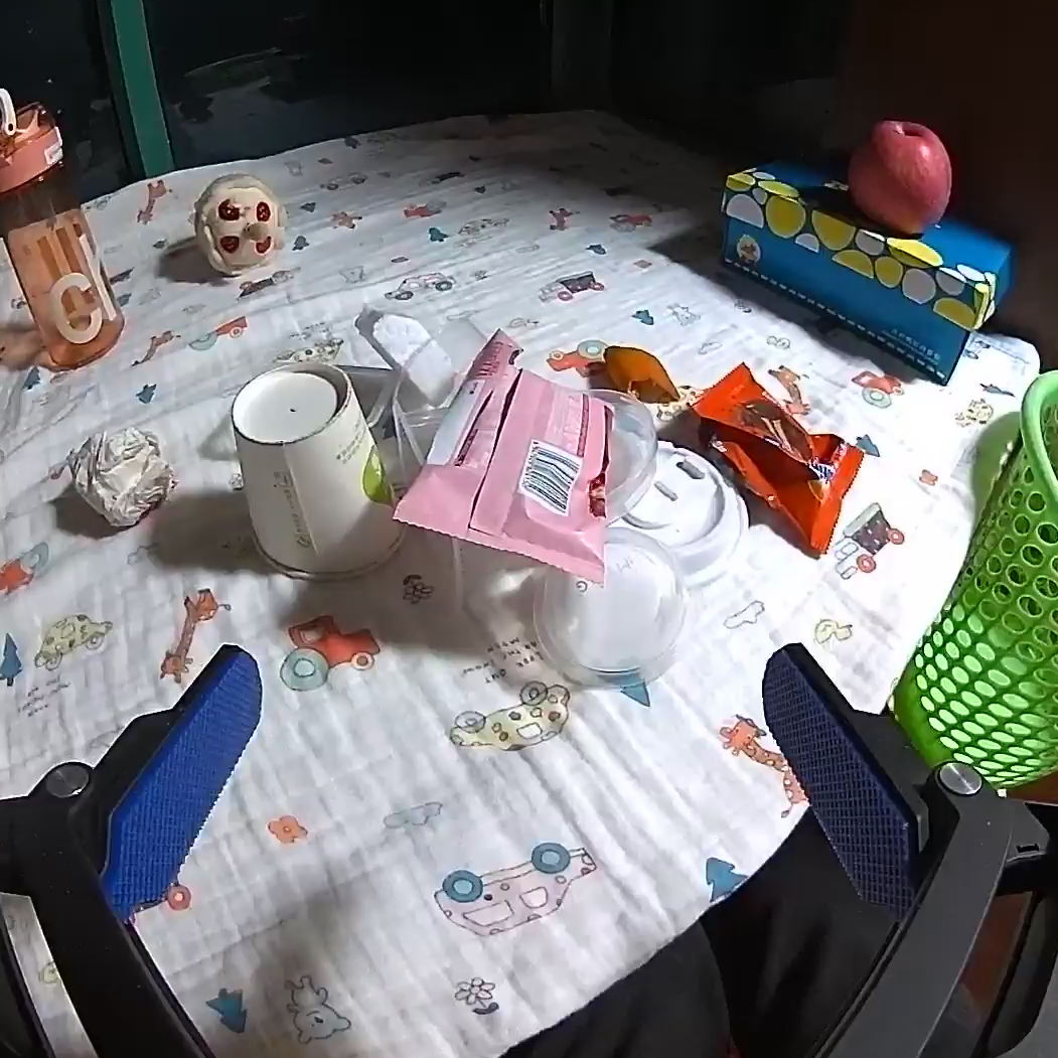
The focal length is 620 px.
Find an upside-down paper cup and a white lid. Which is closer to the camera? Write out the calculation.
Upside-down paper cup: at (314, 477), depth ≈ 24.4 cm
White lid: at (695, 517), depth ≈ 28.5 cm
Compare the depths: 24.4 < 28.5
Answer: upside-down paper cup
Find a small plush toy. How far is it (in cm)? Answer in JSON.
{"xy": [237, 225], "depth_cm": 45.4}
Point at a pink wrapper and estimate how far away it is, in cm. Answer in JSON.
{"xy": [518, 467], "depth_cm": 24.0}
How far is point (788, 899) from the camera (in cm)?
26.3
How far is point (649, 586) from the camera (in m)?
0.257
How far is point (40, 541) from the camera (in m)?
0.295
